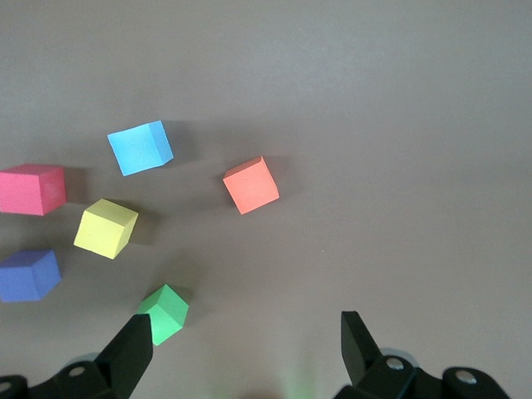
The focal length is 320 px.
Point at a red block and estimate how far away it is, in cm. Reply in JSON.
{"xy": [32, 189], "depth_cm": 45.2}
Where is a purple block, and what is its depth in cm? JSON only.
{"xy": [30, 274], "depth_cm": 49.4}
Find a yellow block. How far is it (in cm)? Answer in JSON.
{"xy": [105, 226], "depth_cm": 47.5}
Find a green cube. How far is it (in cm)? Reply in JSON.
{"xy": [165, 307], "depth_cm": 53.1}
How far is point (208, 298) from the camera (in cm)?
58.7
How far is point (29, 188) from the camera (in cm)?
45.2
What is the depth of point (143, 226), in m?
0.540
